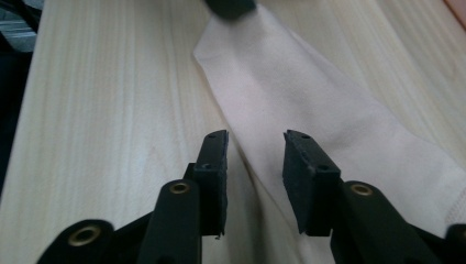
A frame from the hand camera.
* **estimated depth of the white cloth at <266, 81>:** 134 millimeters
